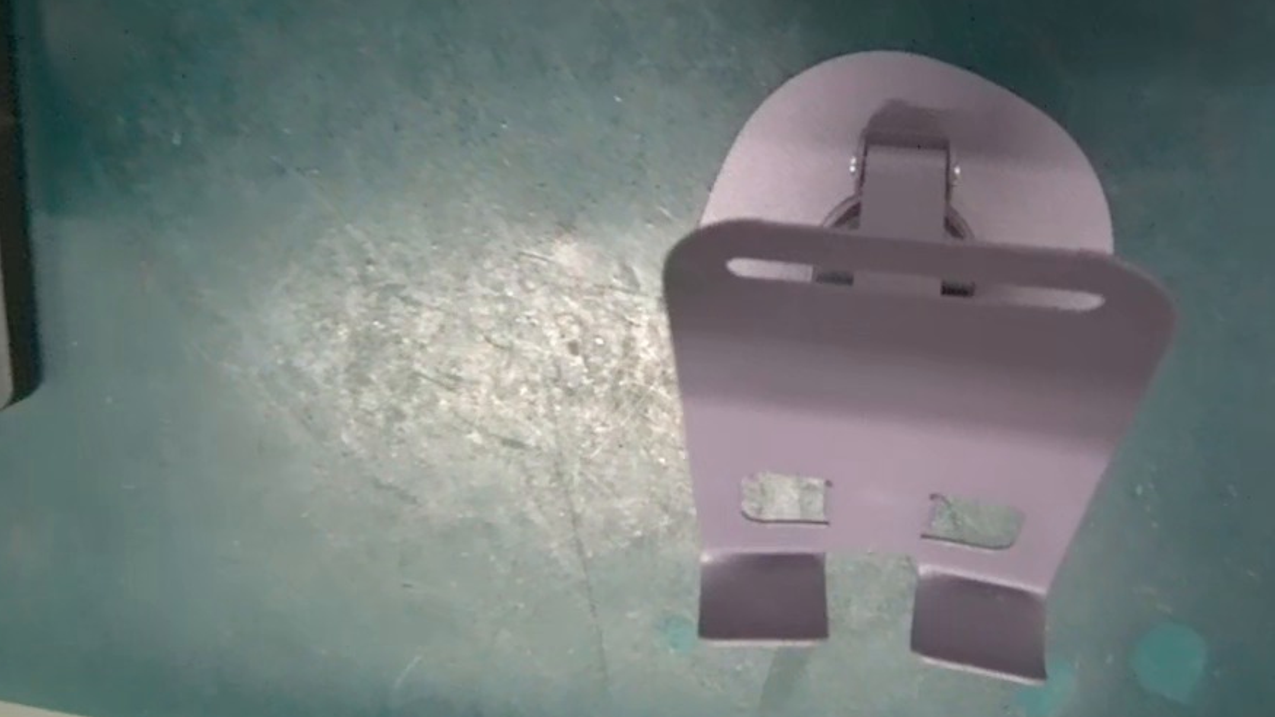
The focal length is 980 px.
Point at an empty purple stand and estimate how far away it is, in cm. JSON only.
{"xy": [904, 370], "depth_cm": 12.0}
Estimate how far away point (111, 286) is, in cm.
23.3
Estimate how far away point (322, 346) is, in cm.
22.9
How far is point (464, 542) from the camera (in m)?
0.239
